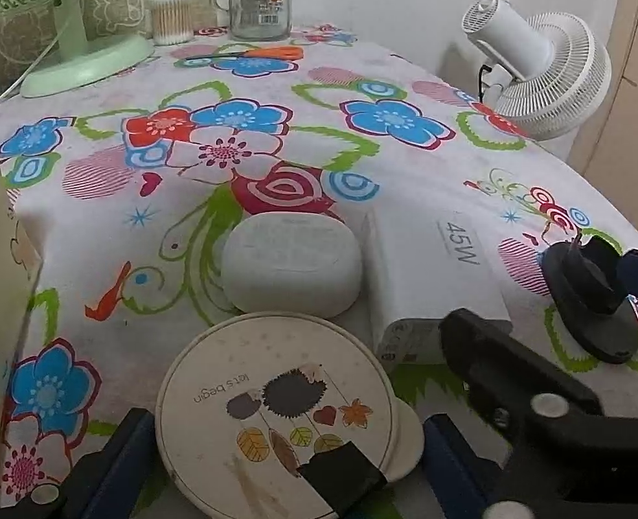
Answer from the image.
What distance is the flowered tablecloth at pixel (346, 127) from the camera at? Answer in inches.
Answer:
About 10.3 inches
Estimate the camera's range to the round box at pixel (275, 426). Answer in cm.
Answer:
About 10.5 centimeters
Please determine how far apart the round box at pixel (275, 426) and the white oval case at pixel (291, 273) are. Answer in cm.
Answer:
About 5.2 centimeters
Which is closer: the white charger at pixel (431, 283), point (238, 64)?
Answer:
The white charger at pixel (431, 283)
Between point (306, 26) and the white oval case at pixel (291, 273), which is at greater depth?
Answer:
Point (306, 26)
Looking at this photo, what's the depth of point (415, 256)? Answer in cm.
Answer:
About 13.7 centimeters
